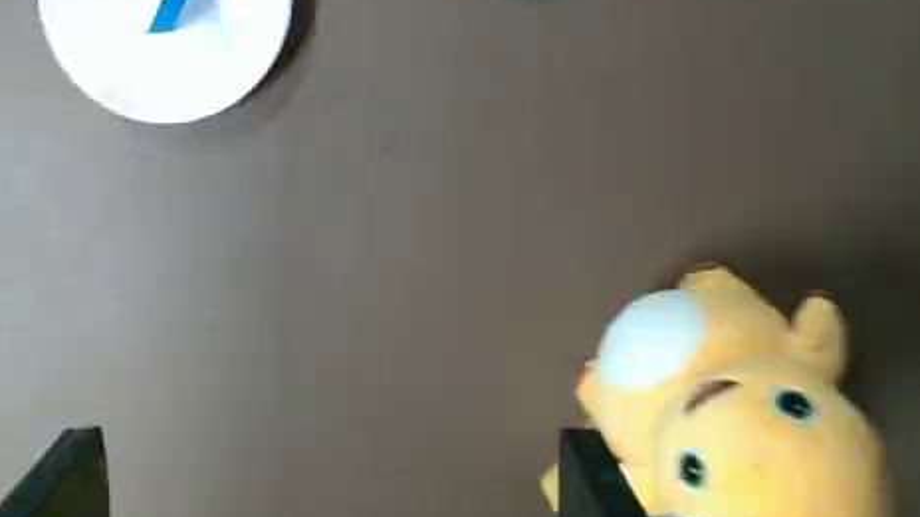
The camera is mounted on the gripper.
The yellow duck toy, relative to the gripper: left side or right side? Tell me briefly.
Right, judging by the image.
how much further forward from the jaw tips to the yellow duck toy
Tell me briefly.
Approximately 8.3 inches.
